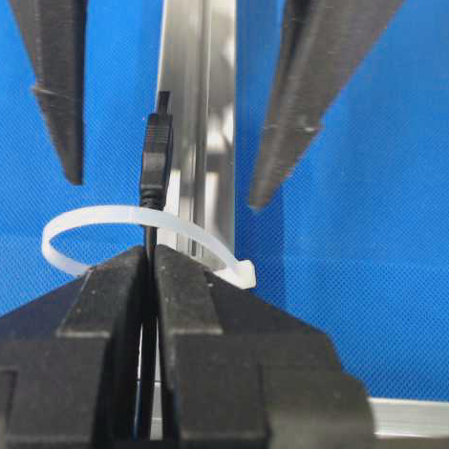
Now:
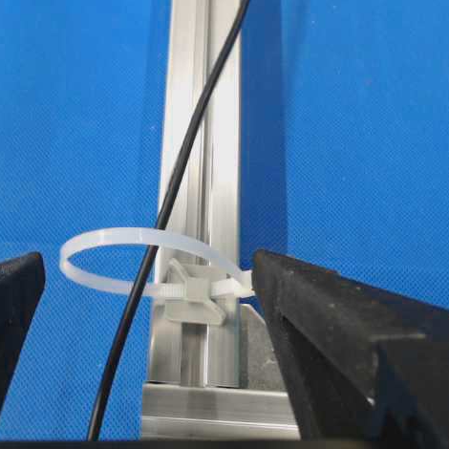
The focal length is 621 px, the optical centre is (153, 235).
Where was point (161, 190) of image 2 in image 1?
hidden
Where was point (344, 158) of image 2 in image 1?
[343, 152]
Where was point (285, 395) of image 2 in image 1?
hidden
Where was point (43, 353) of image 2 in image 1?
hidden
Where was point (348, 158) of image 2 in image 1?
[347, 152]
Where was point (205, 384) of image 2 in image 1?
hidden
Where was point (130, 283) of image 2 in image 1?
hidden
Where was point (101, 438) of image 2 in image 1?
hidden
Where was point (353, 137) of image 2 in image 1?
[352, 130]
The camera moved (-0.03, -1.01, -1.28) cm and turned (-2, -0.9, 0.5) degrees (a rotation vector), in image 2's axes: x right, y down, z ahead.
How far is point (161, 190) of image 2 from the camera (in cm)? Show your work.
Match in image 1: hidden, so can't triangulate
Depth by eye ~ 22.5 cm
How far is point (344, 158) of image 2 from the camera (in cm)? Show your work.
Match in image 1: (343, 152)
Lens distortion: small
Corrected for the turn = (343, 152) rotated by (2, 0.9, -0.5) degrees = (354, 128)
Parallax in y = 128 - 158 = -30 px
Pixels from centre = 128 - 235 = -107 px
Depth = (focal length * move down - pixels from centre * move ahead) / parallax = (621 * (-1.01) - (-107) * (-1.28)) / (-30) = (-627.21 - 136.96) / (-30) = -764.17 / (-30) = 25.5 cm
